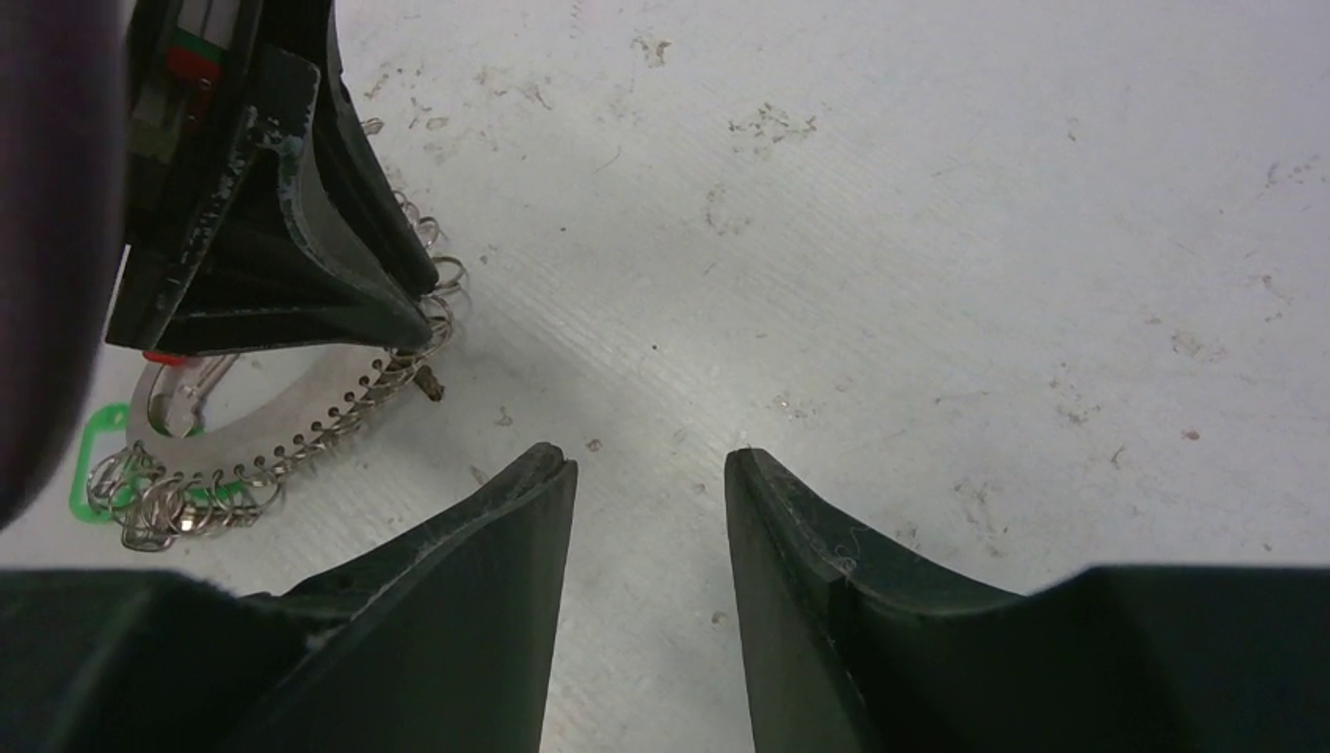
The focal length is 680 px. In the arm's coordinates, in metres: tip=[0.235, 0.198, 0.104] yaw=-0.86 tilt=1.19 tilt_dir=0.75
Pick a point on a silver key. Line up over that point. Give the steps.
Silver key: pixel (182, 419)
Where the gripper would land: (674, 515)
Error right in the picture ≈ -0.201 m
Error up in the picture ≈ 0.039 m
Picture right, in the arm's axes = (cos(yaw), sin(yaw)) = (cos(-0.86), sin(-0.86)) = (0.652, -0.758)
Picture up, in the arm's axes = (-sin(yaw), cos(yaw)) = (0.758, 0.652)
Move = error right × picture right + error up × picture up = -0.201 × (0.652, -0.758) + 0.039 × (0.758, 0.652) = (-0.101, 0.178) m
Goal = tip + move = (0.235, 0.198) + (-0.101, 0.178) = (0.134, 0.376) m
Distance to move = √((-0.101)² + 0.178²) = 0.205 m
Lined up to begin with (within 0.02 m)? 0.205 ≥ 0.02, so no
